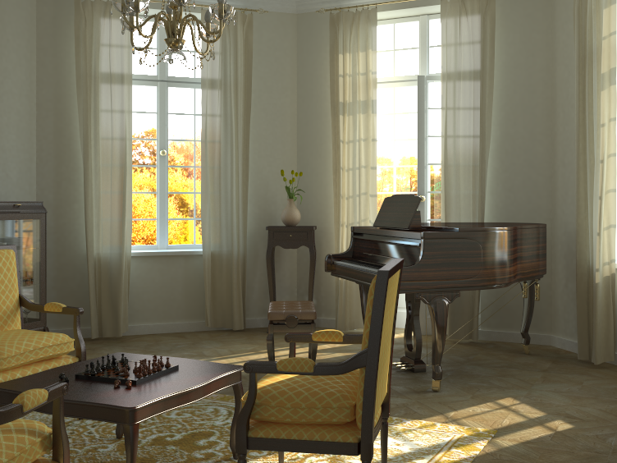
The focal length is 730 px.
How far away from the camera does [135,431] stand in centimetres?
319

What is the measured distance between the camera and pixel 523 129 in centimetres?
696

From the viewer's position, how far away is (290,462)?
12.7 ft

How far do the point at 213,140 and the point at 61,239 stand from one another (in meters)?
1.82

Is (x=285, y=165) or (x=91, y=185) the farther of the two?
(x=285, y=165)

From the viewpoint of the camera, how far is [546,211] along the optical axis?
6883 millimetres

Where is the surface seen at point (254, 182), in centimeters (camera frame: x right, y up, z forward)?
(-59, 54, 803)

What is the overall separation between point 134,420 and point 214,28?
2.28 meters

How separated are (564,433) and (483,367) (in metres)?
1.74

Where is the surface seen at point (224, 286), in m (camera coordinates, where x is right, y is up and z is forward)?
(-0.89, -0.58, 7.82)

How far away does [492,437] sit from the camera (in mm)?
4209

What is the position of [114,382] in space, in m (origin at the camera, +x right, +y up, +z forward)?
(-0.91, -0.71, 3.53)

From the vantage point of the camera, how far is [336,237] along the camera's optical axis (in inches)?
306

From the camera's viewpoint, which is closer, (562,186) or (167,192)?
(562,186)

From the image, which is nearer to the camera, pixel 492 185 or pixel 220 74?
pixel 492 185

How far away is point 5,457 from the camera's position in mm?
2496

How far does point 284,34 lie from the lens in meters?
8.07

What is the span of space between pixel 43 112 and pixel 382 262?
387 centimetres

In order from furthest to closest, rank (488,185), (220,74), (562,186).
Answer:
(220,74) → (488,185) → (562,186)

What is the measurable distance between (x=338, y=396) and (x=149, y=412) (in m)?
0.85

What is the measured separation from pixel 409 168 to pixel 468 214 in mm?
1046

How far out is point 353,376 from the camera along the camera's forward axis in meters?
3.37

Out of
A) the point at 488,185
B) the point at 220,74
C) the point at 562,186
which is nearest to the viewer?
the point at 562,186
